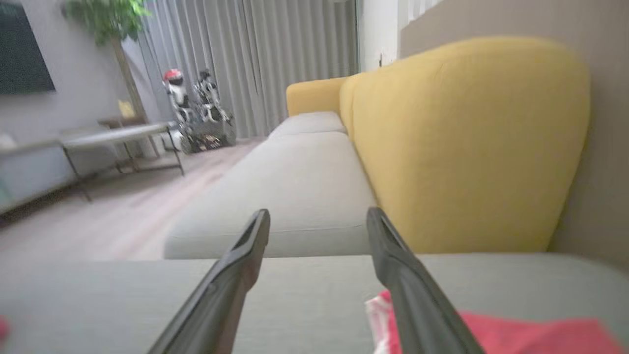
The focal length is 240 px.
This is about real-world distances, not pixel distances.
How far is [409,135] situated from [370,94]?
1.405 ft

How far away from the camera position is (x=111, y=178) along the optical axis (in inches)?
95.48

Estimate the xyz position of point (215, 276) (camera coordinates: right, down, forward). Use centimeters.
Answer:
(-3.1, 2.5, 7.5)

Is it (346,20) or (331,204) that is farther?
(346,20)

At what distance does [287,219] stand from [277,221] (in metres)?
0.02

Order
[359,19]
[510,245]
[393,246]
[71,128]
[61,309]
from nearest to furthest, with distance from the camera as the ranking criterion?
[393,246] → [61,309] → [510,245] → [71,128] → [359,19]

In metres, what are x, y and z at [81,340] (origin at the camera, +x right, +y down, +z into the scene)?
(-0.283, 0.175, 0.277)

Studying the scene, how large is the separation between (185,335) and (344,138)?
52.42 inches

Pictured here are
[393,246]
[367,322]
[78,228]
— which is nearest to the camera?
[393,246]

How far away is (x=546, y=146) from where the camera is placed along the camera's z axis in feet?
1.27

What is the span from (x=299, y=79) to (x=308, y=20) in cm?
71.2

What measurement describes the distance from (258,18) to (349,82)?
226.6 cm

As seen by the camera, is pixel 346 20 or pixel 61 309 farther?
pixel 346 20

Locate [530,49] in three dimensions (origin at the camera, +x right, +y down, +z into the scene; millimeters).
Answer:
(334, -229, 359)

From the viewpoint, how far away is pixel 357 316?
27.3cm

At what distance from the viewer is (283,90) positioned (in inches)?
136.12

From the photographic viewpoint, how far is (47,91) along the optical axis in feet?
6.69

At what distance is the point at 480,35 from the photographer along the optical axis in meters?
0.69

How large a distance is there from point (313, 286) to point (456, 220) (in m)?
0.31

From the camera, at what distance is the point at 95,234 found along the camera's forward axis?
4.398ft

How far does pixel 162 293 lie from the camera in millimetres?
344

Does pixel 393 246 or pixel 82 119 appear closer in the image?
pixel 393 246

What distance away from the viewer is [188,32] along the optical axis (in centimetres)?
317.6
